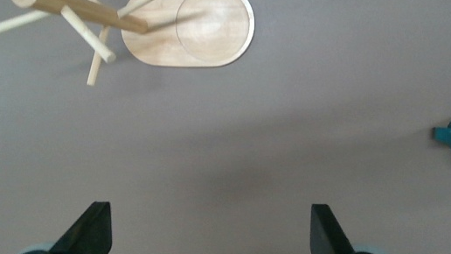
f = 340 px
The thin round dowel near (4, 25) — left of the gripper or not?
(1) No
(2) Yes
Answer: 2
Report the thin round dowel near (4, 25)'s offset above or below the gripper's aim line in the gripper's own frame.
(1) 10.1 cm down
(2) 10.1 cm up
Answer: 2
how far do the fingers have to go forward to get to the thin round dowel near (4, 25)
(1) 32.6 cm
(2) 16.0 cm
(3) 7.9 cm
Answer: 2
